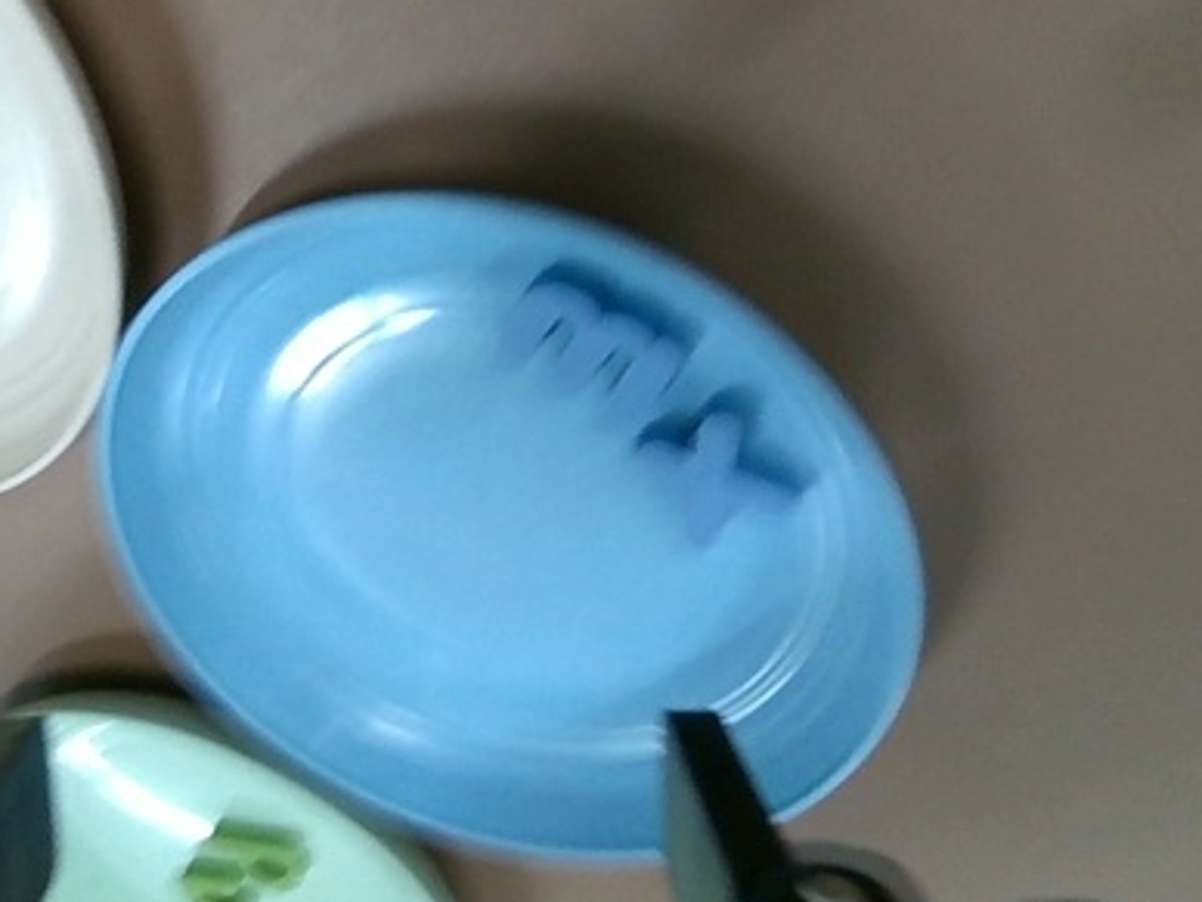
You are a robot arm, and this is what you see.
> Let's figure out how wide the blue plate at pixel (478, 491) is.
~192 mm
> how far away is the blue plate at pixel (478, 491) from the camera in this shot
~296 mm
